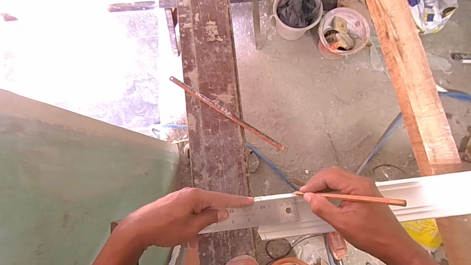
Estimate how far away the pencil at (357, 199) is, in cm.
30.0
